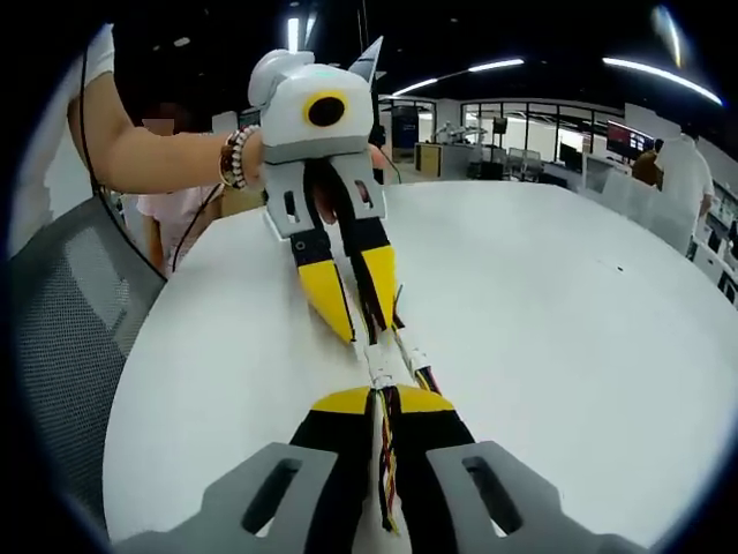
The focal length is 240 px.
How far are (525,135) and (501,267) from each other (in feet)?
19.329

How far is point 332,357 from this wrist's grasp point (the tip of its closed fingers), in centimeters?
4.6

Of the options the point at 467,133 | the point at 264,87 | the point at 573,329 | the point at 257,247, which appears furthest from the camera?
the point at 467,133

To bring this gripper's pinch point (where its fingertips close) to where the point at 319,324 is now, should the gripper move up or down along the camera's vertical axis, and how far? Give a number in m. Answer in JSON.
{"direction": "up", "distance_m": 0.023}

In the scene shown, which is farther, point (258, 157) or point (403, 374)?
point (258, 157)

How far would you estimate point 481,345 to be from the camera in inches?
5.88

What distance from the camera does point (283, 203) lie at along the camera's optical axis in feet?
0.467

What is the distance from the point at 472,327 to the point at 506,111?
21.101 ft

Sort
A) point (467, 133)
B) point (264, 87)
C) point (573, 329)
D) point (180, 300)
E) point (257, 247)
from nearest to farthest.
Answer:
point (264, 87) < point (573, 329) < point (180, 300) < point (257, 247) < point (467, 133)

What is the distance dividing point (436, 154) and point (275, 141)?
194.47 inches

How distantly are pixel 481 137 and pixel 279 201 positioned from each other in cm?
574.8

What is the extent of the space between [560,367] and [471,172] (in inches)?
203.71

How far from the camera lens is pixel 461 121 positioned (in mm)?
5153

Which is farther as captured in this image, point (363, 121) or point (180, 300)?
point (180, 300)

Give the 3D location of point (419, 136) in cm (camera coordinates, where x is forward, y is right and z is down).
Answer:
(527.3, 101.8, -358.4)

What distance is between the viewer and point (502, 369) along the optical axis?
13.1 cm

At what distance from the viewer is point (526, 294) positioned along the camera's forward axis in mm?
191

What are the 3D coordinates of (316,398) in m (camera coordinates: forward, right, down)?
(0.123, -0.035, 0.066)

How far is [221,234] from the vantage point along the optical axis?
1.195 feet

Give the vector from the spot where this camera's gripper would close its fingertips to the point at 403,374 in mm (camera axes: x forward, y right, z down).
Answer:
(8, 3, 0)

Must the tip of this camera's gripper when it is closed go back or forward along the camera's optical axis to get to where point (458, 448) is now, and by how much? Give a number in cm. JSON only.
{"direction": "back", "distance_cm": 7.1}

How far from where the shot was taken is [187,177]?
0.609 ft

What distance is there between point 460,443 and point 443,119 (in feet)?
22.209

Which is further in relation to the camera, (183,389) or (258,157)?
(258,157)

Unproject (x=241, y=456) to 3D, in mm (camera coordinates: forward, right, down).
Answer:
(88, -71, 92)

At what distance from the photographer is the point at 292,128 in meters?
0.124

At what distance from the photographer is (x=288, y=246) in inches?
11.58
